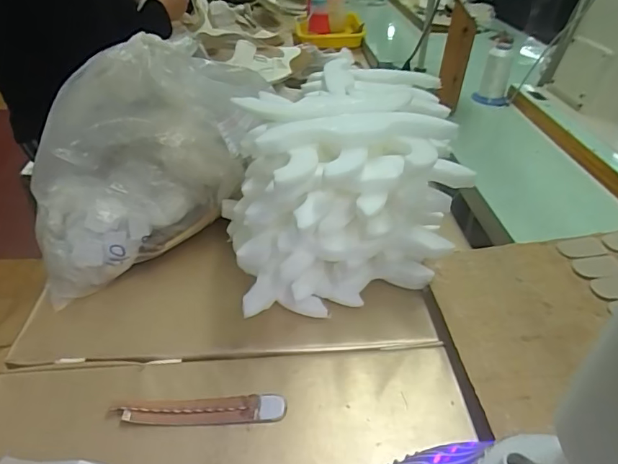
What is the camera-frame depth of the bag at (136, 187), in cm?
56.2
